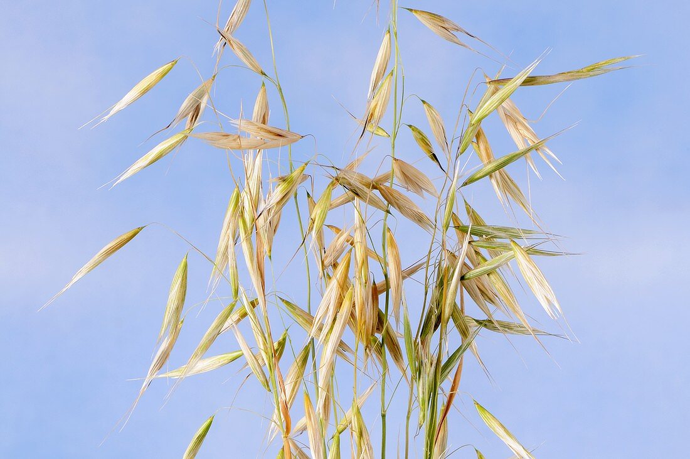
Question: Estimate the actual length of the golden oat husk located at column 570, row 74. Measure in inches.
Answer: 1.6

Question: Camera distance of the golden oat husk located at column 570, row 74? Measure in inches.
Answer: 10.7

